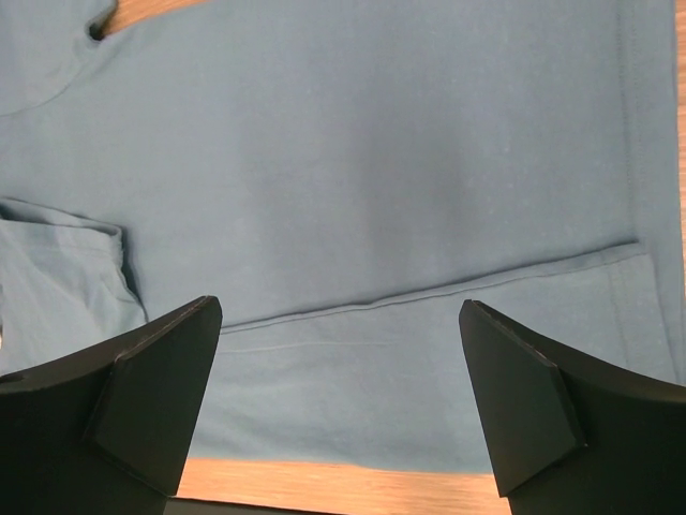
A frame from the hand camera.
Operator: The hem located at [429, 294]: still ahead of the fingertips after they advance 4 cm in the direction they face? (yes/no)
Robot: yes
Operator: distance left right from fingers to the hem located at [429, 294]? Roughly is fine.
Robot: right 6 cm
